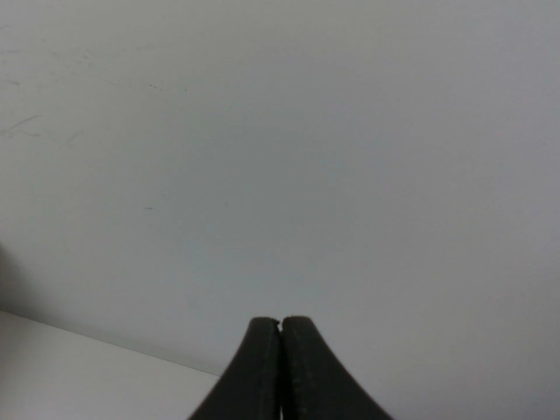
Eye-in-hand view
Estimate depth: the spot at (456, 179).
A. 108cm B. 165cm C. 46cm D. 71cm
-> C
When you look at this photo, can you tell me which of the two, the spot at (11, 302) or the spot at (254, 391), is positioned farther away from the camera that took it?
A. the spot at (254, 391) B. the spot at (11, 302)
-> B
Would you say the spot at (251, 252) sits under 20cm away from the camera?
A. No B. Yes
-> A
